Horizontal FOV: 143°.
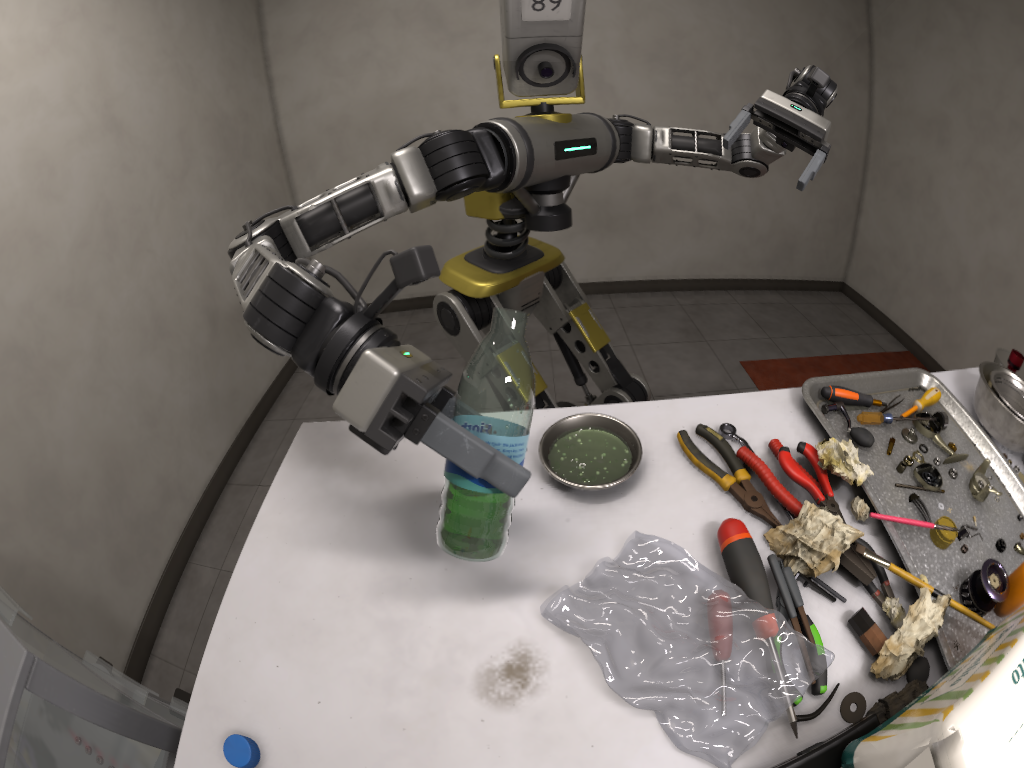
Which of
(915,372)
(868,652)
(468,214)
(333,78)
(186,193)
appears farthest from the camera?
(333,78)

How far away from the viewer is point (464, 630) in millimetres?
292

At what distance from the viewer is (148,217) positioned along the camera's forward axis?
988 mm

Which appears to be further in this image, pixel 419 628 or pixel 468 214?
pixel 468 214

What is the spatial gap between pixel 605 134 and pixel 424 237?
5.695 ft

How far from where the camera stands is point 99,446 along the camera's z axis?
800 millimetres

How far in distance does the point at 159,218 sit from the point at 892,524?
79.15 inches

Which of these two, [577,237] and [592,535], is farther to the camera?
[577,237]

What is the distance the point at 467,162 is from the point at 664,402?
41.2 centimetres

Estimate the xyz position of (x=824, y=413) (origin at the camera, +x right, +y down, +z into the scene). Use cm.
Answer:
(40.5, 3.8, 42.6)

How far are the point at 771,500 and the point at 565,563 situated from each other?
22.2 centimetres

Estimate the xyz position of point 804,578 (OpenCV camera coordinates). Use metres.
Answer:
(0.258, 0.172, 0.271)

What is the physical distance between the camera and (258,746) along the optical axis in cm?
19.4

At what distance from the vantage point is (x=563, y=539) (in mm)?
355

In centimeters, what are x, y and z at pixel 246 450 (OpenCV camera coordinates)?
(-119.7, 30.0, 157.3)

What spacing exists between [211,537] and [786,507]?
1713 mm

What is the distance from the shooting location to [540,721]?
226 millimetres

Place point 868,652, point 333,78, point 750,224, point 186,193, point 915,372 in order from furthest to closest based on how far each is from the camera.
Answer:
point 750,224
point 333,78
point 186,193
point 915,372
point 868,652

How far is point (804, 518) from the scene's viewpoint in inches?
11.59

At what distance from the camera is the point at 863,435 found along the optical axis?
1.204ft

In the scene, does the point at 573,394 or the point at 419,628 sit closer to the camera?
the point at 419,628

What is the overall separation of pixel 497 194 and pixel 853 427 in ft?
2.238

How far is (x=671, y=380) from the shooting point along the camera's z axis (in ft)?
5.552
